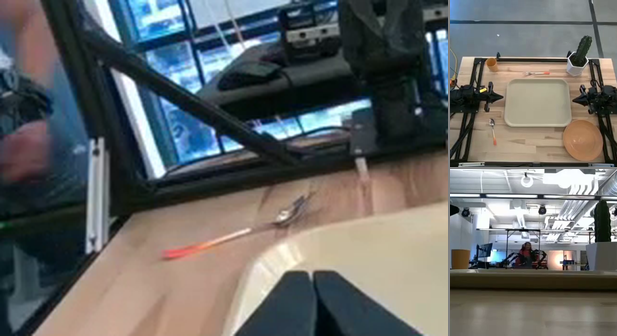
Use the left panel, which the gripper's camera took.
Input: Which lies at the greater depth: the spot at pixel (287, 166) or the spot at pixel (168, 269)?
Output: spot at pixel (287, 166)
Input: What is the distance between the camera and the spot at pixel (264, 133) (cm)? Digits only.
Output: 77.5
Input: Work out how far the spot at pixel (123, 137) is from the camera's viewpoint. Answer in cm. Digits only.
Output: 79.5
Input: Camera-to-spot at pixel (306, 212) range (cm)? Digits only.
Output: 66.1
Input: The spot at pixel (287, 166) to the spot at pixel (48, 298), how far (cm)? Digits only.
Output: 32.2
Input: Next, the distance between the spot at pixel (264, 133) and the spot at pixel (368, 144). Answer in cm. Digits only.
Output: 12.8
